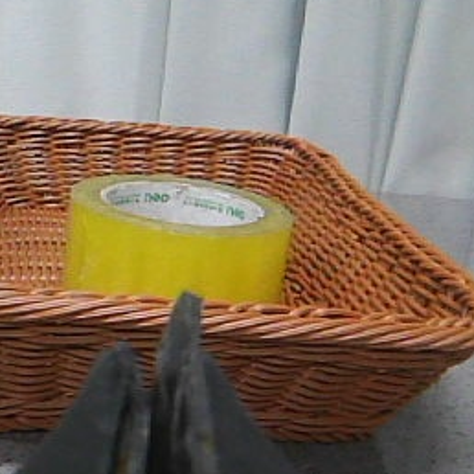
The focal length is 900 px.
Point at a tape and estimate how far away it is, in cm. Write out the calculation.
Location: (147, 234)
Edge pixels: (68, 229), (287, 244)
Size in the image = √((287 − 68)² + (244 − 229)²) = 220 px
Physical size ≈ 10.4 cm
Distance = focal length × physical size / size in the image = 900 × 10.4 / 220 = 42.5 cm
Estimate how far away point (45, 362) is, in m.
0.31
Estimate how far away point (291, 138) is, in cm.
62.1
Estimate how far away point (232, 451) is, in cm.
8.7
